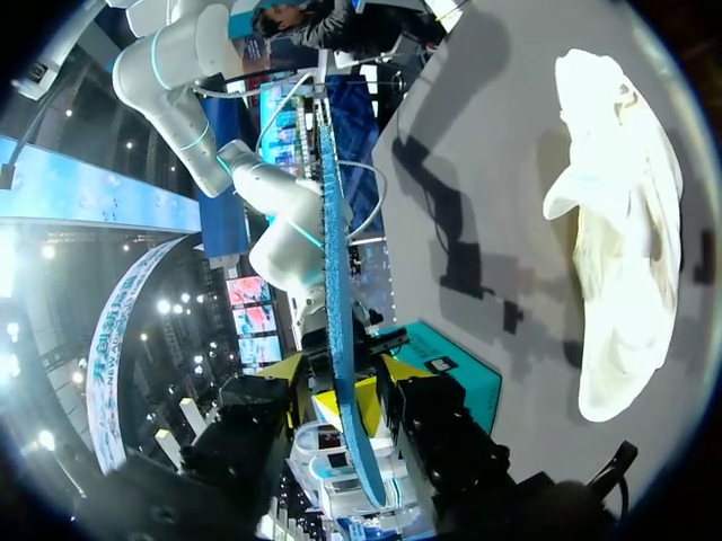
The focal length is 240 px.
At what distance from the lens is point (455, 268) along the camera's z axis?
451mm

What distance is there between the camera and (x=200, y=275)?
18.575 feet

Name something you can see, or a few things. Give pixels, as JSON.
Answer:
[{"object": "insole", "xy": [332, 249]}]

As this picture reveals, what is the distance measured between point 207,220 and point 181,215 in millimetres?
3565

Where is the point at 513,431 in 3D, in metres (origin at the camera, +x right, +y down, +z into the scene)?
(0.275, 0.277, 0.268)

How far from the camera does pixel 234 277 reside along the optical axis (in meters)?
6.211

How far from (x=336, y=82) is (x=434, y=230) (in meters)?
2.365

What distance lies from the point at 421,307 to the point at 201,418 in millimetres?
6175

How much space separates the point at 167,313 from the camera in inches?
168.03

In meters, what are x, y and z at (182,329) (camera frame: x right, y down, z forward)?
(-4.286, 1.502, 4.729)

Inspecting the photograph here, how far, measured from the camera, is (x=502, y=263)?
12.12 inches

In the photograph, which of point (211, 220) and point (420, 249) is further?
point (211, 220)

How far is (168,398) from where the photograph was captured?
3.623 m

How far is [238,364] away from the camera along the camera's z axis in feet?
21.076

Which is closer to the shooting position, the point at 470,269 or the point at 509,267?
the point at 509,267

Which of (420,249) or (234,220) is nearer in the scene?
(420,249)

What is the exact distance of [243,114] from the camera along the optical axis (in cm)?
200.1

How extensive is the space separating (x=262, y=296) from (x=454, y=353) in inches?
258.94
